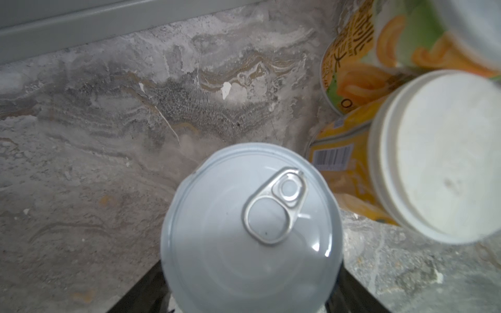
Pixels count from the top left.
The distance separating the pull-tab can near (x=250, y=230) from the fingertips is 3.2cm.
